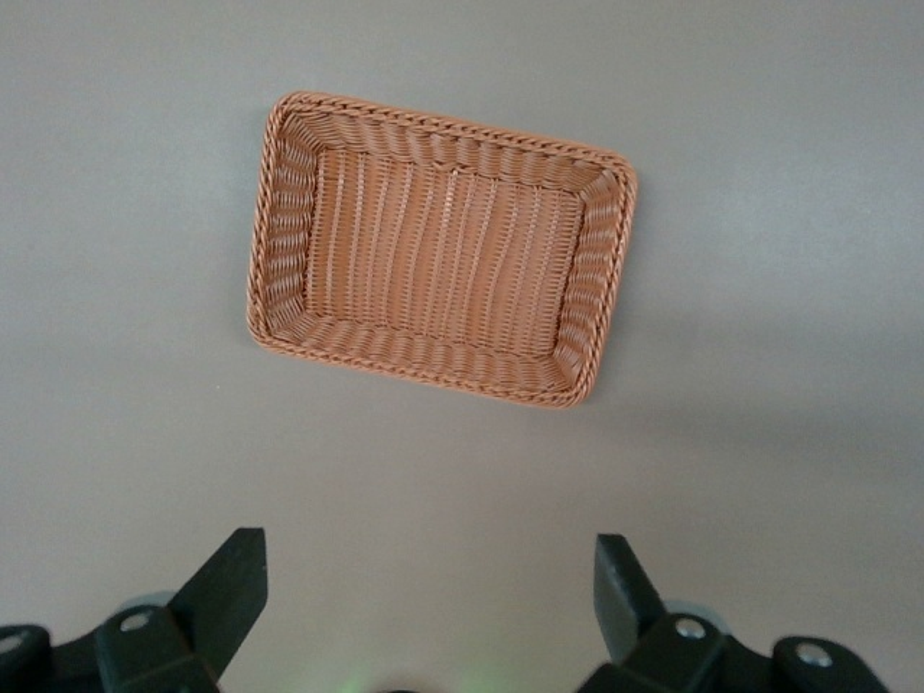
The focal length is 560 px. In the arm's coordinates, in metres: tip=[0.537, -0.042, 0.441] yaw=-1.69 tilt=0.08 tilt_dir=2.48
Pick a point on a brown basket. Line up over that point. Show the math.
Brown basket: at (435, 249)
Spot straight below the gripper: (474, 345)
Gap right in the image ~ -0.038 m
Gap up in the image ~ 0.102 m
Image right, in the arm's axes = (cos(yaw), sin(yaw)) = (cos(-1.69), sin(-1.69)) = (-0.119, -0.993)
Image up, in the arm's axes = (-sin(yaw), cos(yaw)) = (0.993, -0.119)
Move = gap right * image right + gap up * image up = -0.038 * (-0.119, -0.993) + 0.102 * (0.993, -0.119) = (0.106, 0.026) m
Goal = tip + move = (0.537, -0.042) + (0.106, 0.026) = (0.643, -0.016) m
Distance to move = sqrt(0.106**2 + 0.026**2) = 0.109 m
Lined up already (within 0.02 m)? 0.109 >= 0.02, so no
